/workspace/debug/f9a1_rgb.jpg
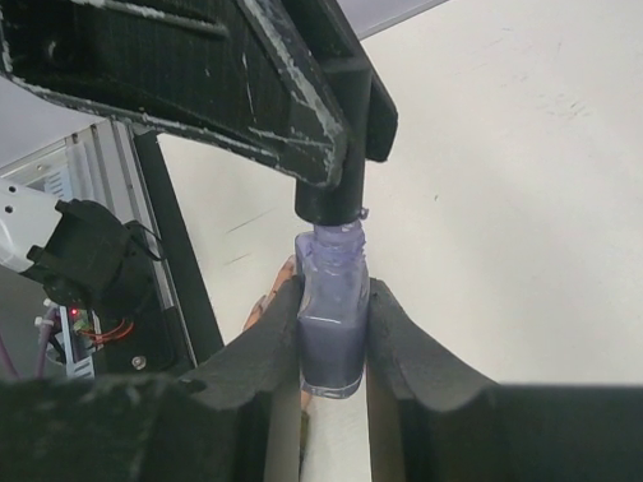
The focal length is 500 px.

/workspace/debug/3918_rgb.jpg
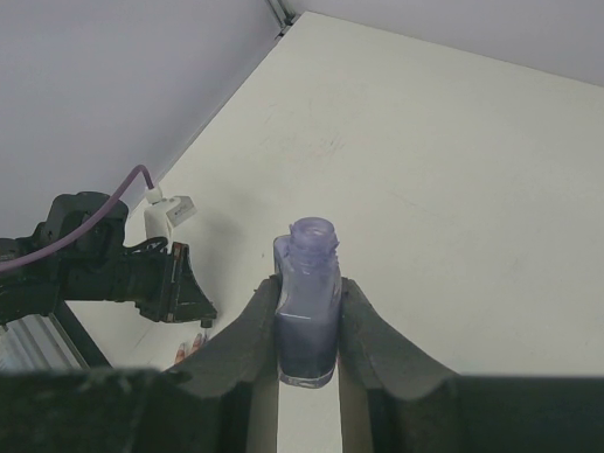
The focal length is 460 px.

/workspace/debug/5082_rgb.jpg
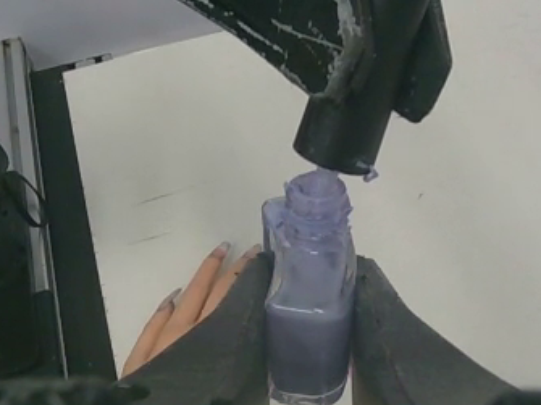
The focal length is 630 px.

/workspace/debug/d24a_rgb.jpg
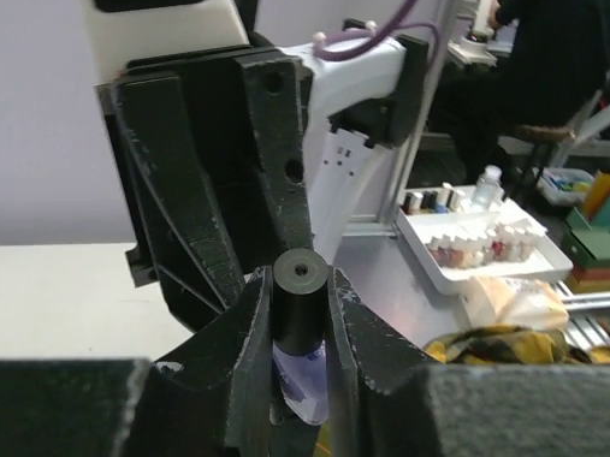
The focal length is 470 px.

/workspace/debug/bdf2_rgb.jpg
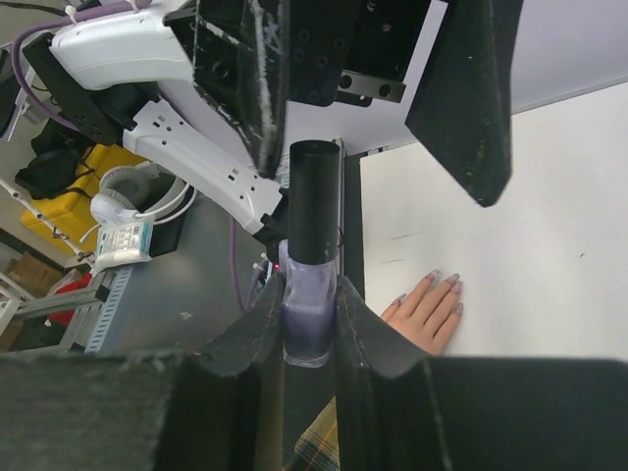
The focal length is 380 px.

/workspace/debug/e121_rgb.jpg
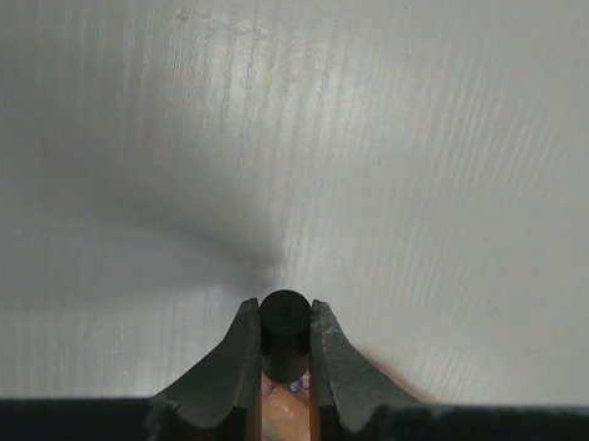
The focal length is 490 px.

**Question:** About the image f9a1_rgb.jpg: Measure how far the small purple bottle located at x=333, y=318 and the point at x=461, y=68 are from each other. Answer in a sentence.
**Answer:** distance from the small purple bottle located at x=333, y=318 to the point at x=461, y=68 is roughly 603 mm

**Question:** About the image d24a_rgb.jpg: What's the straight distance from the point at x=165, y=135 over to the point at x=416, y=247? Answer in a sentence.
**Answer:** Measured in 3D, the distance from the point at x=165, y=135 to the point at x=416, y=247 is 741 mm.

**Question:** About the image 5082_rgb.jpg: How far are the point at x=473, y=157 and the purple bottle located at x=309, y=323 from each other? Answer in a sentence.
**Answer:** distance from the point at x=473, y=157 to the purple bottle located at x=309, y=323 is roughly 475 mm

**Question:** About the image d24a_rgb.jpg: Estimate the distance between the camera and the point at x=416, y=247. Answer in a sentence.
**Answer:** The camera sees the point at x=416, y=247 at a depth of 853 mm.

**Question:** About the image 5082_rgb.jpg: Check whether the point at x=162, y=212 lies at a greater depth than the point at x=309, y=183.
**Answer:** yes

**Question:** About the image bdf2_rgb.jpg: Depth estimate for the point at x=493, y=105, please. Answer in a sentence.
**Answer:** From where the picture was taken, the point at x=493, y=105 is about 118 mm away.

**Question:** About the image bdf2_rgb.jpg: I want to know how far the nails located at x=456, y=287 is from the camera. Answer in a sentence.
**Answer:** From the lens, the nails located at x=456, y=287 are about 484 mm away.

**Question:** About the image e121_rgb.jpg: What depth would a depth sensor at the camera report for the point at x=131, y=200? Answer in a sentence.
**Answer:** From the look of it, the point at x=131, y=200 is 140 mm from the camera.

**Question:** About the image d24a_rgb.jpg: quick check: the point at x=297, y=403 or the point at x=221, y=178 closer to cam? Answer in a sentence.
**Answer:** Of the point at x=297, y=403 and the point at x=221, y=178, nearest the camera position is the point at x=297, y=403.

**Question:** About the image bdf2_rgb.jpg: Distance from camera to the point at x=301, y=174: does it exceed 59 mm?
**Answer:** yes

